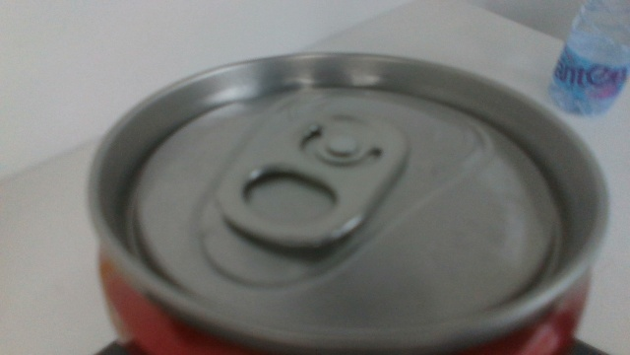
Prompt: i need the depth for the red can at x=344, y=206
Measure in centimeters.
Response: approx. 16.0 centimeters

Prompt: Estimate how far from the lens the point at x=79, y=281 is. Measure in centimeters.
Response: approx. 32.4 centimeters

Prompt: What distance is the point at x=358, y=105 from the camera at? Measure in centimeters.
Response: approx. 19.8 centimeters

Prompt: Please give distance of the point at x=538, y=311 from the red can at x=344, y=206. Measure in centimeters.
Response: approx. 7.2 centimeters

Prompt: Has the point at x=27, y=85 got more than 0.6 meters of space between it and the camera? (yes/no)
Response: no

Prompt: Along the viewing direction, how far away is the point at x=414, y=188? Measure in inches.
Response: approx. 6.7 inches

